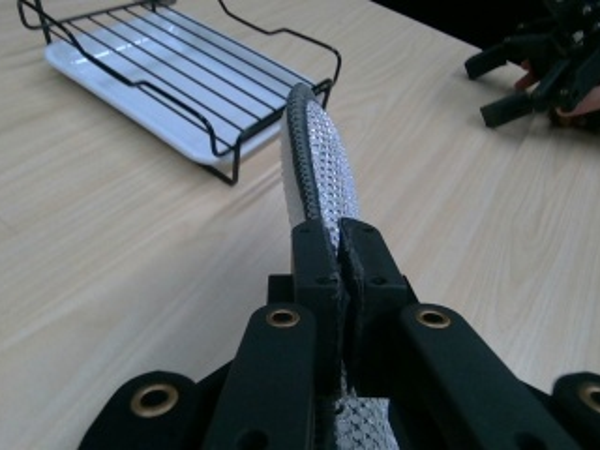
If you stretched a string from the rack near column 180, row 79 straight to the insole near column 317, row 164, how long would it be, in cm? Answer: approx. 25.6 cm
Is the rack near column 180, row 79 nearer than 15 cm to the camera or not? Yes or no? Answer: no
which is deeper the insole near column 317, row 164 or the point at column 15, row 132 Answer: the point at column 15, row 132
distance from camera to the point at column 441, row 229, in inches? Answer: approx. 11.4 in
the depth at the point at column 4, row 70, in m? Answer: approx. 0.317 m
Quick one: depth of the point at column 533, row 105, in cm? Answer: approx. 36.6 cm
